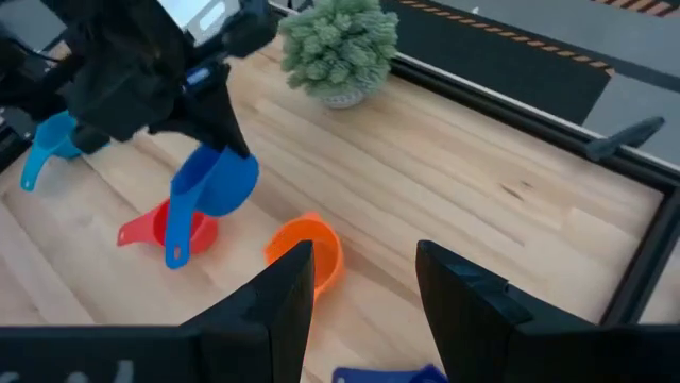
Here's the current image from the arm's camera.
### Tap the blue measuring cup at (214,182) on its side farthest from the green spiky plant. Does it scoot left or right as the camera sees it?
right

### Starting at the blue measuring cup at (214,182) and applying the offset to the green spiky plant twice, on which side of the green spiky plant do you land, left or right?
right

